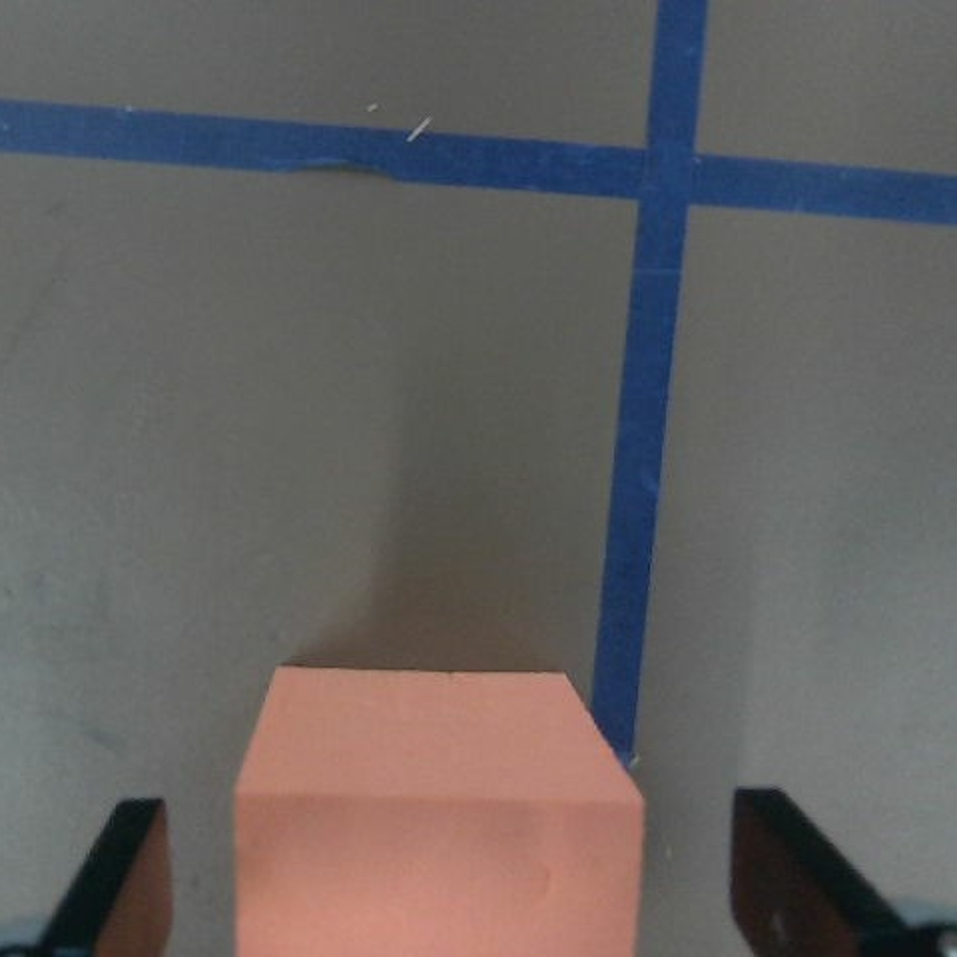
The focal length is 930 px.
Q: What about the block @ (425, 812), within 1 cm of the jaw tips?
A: no
